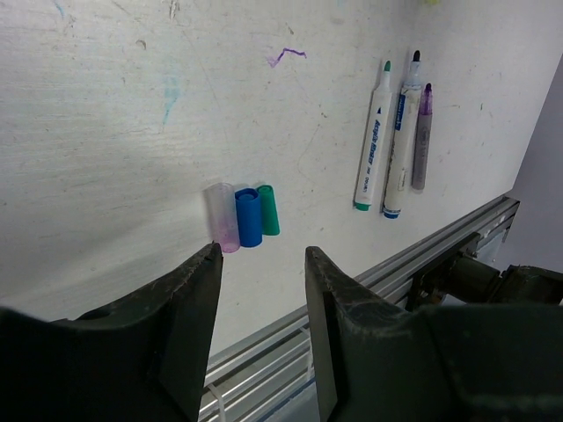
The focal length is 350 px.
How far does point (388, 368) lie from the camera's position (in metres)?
0.05

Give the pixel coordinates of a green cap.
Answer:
(268, 210)

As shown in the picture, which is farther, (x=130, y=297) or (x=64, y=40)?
(x=64, y=40)

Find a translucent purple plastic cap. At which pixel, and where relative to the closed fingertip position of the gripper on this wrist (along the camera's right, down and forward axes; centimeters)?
[222, 216], offset (-2.4, -1.5, 4.2)

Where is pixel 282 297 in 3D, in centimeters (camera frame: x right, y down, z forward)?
(0.6, 6.4, 26.4)

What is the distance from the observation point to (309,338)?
326 millimetres

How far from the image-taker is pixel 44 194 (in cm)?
13.2

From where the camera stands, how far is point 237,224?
7.69 inches

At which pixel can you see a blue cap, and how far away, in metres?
(248, 218), 0.192 metres

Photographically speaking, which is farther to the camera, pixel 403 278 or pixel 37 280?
pixel 403 278

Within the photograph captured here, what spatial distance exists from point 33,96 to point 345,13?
16.9 cm

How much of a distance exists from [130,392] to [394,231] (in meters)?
0.33

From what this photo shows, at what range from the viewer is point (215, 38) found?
15.5 cm

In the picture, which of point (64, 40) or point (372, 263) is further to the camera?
point (372, 263)

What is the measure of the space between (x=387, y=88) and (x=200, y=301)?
0.664ft

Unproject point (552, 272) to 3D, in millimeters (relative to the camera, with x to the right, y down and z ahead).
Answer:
(343, 73, 423)

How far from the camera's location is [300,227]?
24.7 cm

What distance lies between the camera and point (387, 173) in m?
0.30

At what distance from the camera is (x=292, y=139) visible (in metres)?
0.21

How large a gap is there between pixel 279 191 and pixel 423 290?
0.34 metres
